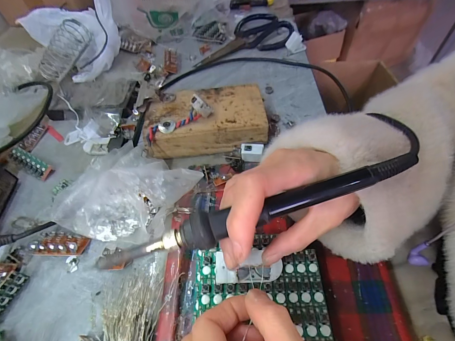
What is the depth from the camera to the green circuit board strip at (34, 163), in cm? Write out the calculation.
Edge pixels: (11, 151), (50, 175)
True size across the view ≈ 5.7 cm
Apparent size = √((50 − 11)² + (175 − 151)²) = 46 px
Focal length ≈ 250 px
Distance = focal length × true size / apparent size = 250 × 5.7 / 46 = 31.0 cm
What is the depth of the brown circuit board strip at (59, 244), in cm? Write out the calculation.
Edge pixels: (29, 243), (89, 243)
True size across the view ≈ 5.9 cm
Apparent size = 89 − 29 = 60 px
Distance = focal length × true size / apparent size = 250 × 5.9 / 60 = 24.6 cm
